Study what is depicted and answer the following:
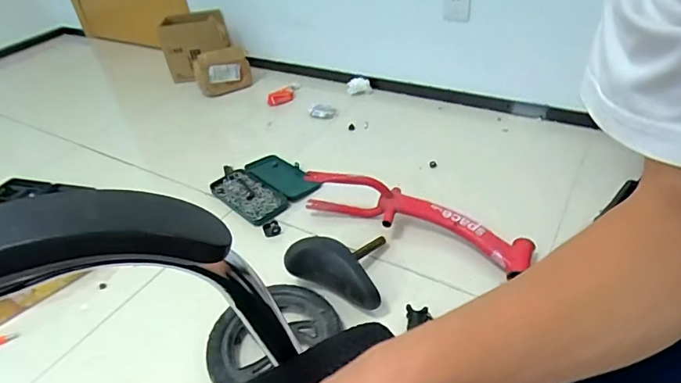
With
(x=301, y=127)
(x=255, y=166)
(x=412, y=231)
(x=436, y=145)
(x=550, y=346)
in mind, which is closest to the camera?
(x=550, y=346)

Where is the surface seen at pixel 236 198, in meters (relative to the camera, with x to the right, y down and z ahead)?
(-0.297, 0.021, 1.278)

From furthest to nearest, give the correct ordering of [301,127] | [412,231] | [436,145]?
1. [301,127]
2. [436,145]
3. [412,231]

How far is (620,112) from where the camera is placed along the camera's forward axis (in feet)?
0.904

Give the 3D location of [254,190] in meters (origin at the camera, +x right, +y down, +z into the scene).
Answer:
(-0.249, -0.003, 1.299)

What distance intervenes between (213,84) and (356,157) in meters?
0.702

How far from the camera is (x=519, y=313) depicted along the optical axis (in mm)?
247

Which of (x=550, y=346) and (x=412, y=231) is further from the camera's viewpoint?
(x=412, y=231)

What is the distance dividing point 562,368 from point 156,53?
2.487 metres

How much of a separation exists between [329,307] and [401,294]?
182 millimetres

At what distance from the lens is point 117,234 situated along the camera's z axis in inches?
9.17

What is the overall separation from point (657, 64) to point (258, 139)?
58.35 inches

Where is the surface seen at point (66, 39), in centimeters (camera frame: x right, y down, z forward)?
(-139.1, -77.4, 227.1)

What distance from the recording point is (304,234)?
1.161m

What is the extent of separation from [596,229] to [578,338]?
7.2 cm

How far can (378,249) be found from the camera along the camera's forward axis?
3.561ft

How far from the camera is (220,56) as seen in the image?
5.840ft

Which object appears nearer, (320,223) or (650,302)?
(650,302)

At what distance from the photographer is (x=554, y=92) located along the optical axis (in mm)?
1561

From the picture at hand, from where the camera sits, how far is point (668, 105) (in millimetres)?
241

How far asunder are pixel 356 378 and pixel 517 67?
1.518 meters

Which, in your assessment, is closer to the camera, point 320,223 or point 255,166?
point 320,223

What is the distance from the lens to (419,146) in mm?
1506
